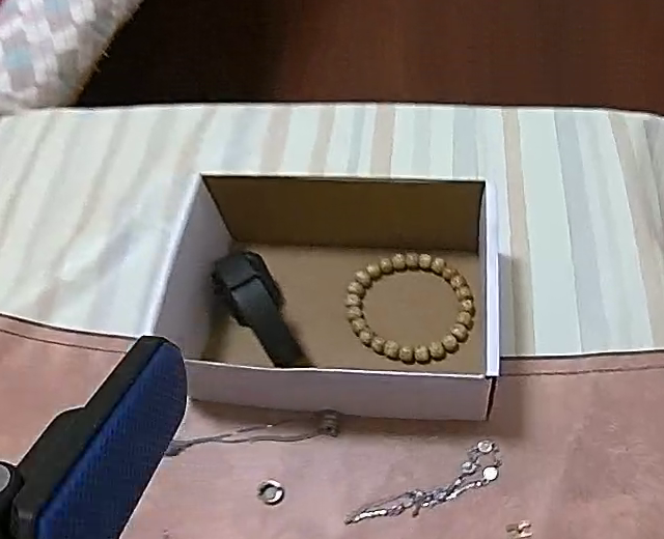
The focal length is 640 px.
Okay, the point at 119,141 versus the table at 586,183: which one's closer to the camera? the table at 586,183
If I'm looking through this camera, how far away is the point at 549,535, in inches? 12.3 in
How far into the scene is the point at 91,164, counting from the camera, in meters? 0.508 m
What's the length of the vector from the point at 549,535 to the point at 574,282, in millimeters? 164 mm
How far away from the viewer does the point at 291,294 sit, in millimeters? 418 mm
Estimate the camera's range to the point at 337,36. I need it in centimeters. 123.4 cm
